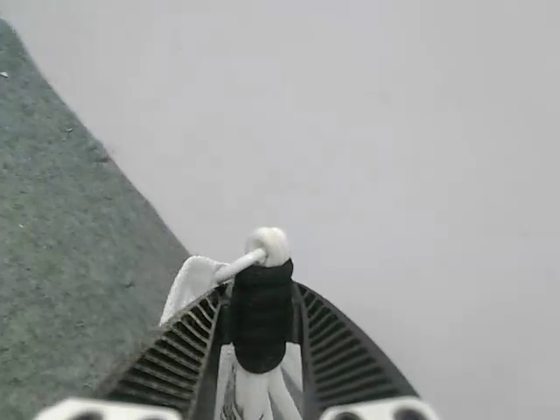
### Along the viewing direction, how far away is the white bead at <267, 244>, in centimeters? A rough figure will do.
12 centimeters.

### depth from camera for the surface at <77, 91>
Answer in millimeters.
Approximately 536 millimeters.

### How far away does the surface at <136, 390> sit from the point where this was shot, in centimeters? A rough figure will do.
It's roughly 8 centimeters from the lens.

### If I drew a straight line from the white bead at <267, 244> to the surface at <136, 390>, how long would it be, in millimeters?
Straight line: 55 millimeters.

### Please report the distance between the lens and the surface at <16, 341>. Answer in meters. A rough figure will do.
The surface at <16, 341> sits about 0.31 meters away.

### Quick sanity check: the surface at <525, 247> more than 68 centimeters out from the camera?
No.

